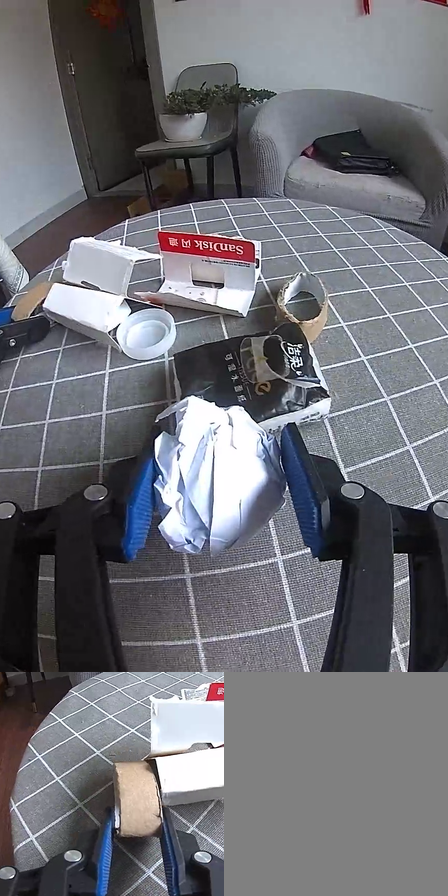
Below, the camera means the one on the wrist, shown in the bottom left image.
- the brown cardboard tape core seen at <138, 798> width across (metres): 0.02
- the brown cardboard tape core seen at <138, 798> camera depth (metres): 0.11
